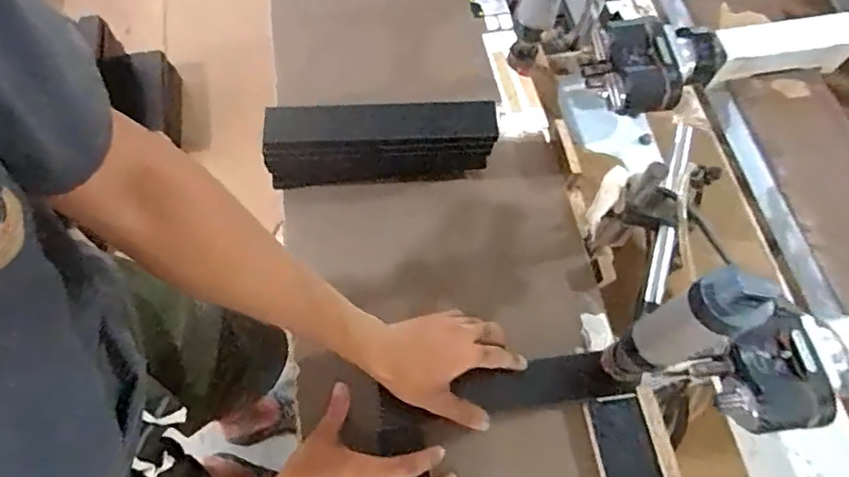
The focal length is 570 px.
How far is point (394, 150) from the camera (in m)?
0.706
